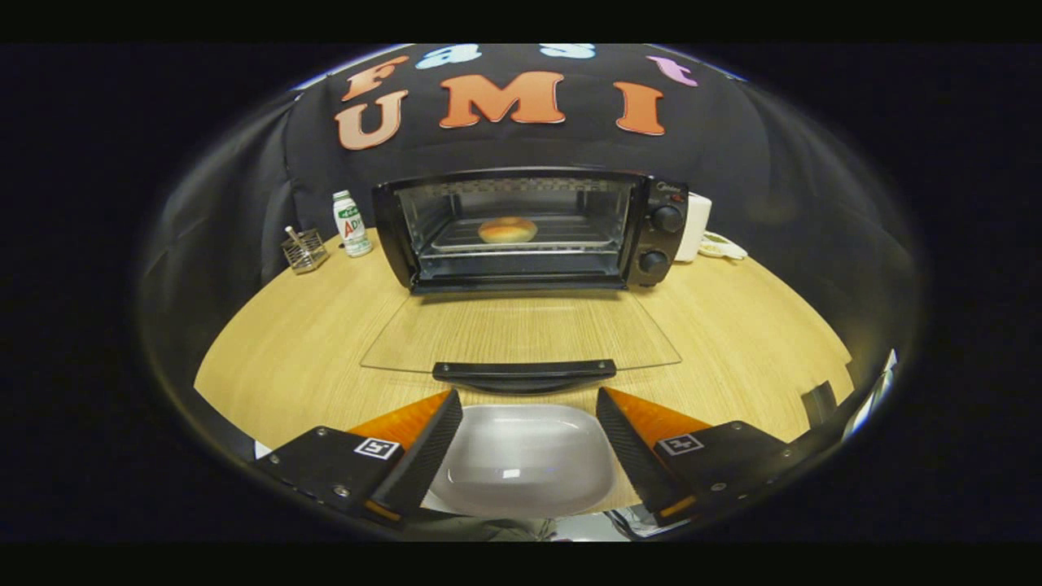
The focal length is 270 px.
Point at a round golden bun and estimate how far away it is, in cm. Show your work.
Pixel: (507, 230)
Edges: (478, 230), (536, 230)
Apparent size = 536 − 478 = 58 px
Physical size ≈ 7.5 cm
Depth = focal length × physical size ÷ apparent size = 270 × 7.5 ÷ 58 = 34.9 cm
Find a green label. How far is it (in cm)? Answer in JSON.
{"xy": [352, 224], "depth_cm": 46.4}
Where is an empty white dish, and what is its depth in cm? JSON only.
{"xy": [521, 460], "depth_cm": 16.9}
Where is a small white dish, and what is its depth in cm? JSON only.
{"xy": [723, 246], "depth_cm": 51.2}
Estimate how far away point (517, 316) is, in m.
0.317
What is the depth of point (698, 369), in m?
0.233
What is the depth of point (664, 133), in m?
0.614
